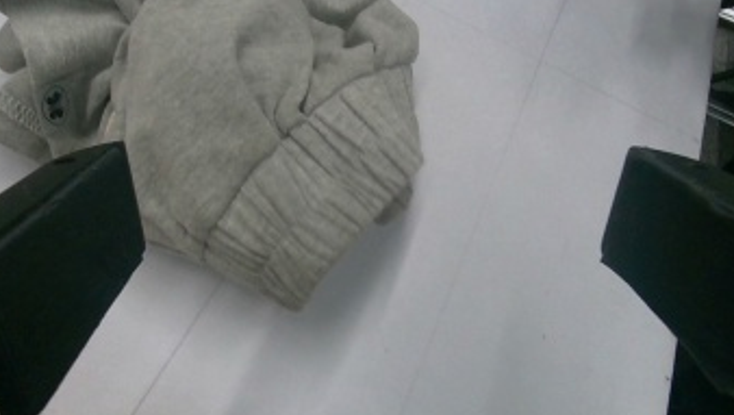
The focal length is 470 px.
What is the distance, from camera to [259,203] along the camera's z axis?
0.158m

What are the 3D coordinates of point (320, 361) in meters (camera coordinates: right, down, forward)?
(-0.020, 0.064, 0.195)

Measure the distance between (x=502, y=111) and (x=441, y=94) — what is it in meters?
0.037

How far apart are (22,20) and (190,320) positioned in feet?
0.475

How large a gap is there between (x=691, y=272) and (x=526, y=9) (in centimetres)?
28.5

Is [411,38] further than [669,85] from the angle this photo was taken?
No

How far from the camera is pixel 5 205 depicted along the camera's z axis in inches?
2.48

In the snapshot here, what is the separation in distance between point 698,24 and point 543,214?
0.716ft

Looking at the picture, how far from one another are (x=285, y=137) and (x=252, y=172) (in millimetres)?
19

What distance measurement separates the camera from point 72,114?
19.4cm

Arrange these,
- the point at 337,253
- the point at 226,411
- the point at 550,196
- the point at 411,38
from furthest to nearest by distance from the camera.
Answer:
1. the point at 550,196
2. the point at 411,38
3. the point at 226,411
4. the point at 337,253

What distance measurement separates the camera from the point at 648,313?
0.776 feet

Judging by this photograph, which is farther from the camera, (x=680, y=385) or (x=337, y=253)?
(x=680, y=385)

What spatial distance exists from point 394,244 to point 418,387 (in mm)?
64

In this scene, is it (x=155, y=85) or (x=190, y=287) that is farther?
(x=190, y=287)

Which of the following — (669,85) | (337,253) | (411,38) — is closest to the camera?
(337,253)

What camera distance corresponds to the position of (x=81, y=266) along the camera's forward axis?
69 mm

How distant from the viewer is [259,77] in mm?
165

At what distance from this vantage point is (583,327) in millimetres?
226

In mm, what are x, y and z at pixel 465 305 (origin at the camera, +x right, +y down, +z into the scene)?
(45, 45, 219)

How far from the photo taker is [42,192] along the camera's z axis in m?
0.065

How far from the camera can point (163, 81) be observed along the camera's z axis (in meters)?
0.158

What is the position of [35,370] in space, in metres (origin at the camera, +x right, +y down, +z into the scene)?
(-0.045, 0.022, 0.061)
